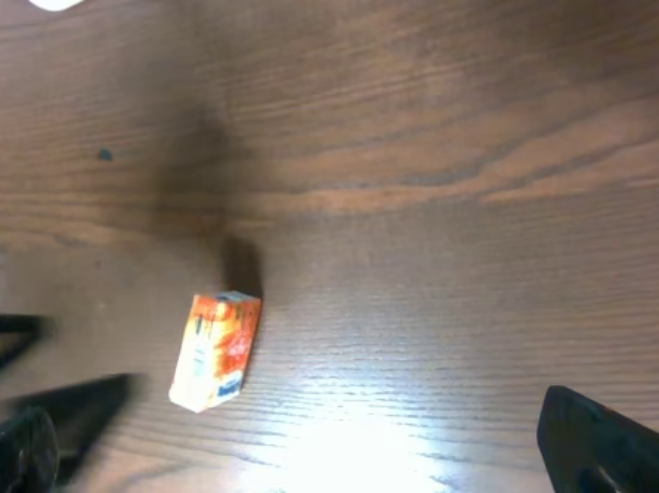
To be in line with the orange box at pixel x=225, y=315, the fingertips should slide 39 mm to the left.
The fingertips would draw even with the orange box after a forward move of 190 mm.
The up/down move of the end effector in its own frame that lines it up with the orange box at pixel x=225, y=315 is 84 mm down.
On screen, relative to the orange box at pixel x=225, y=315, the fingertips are lower.
